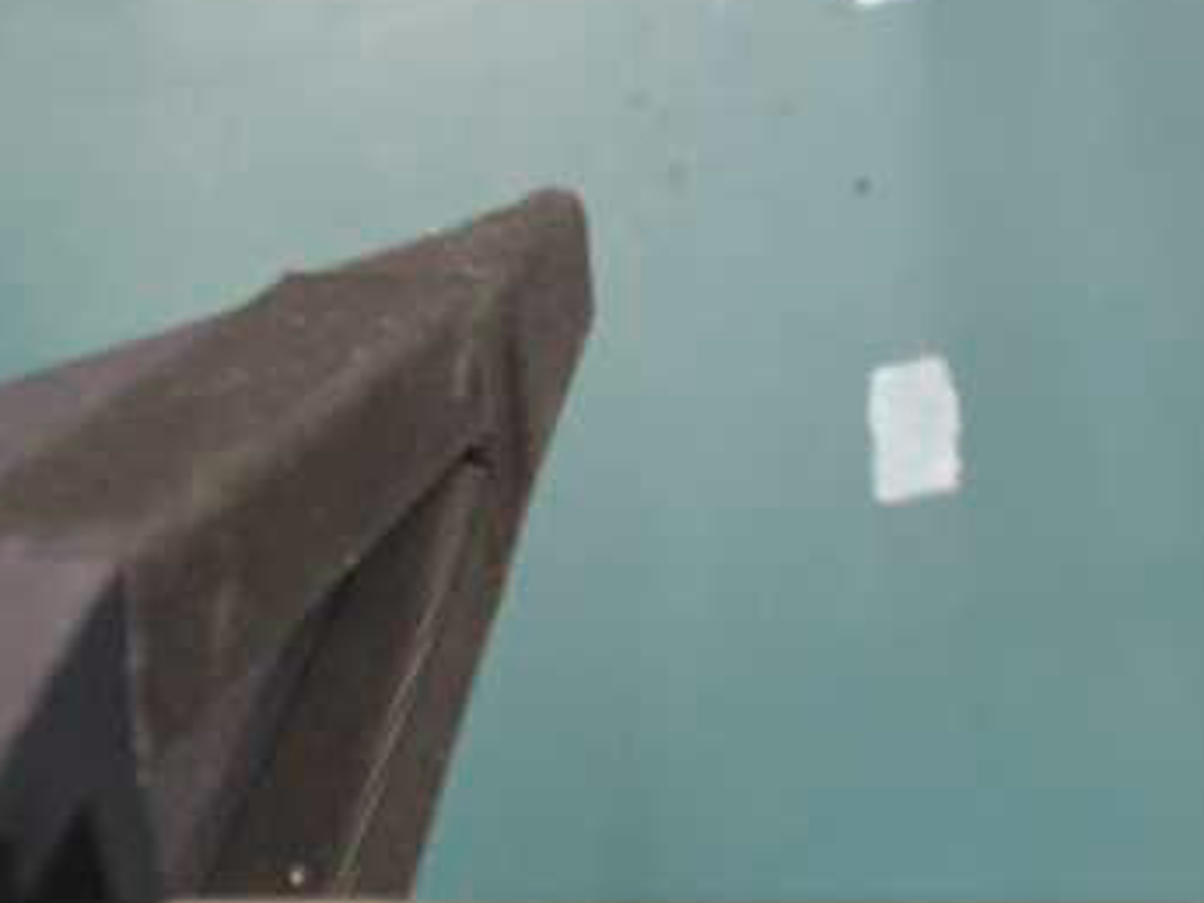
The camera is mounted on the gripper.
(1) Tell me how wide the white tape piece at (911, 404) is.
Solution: roughly 1.0cm
